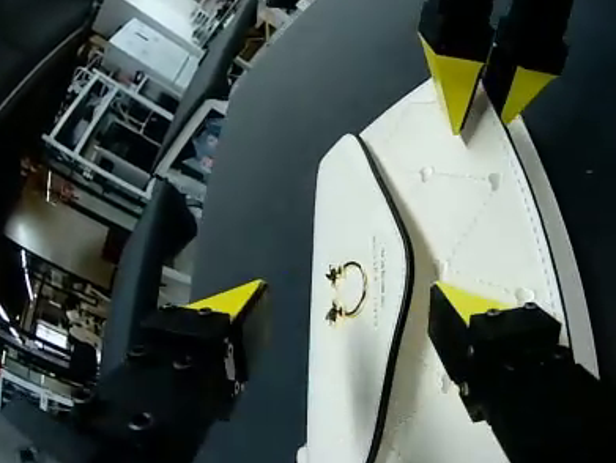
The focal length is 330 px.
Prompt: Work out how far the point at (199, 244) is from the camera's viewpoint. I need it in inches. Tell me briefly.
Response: Close to 21.4 inches.

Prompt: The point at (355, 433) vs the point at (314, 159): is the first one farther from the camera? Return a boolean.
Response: false

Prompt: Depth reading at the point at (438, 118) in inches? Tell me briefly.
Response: Around 5.8 inches.

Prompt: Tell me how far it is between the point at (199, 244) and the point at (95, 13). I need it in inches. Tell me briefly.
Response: It's about 248.9 inches.

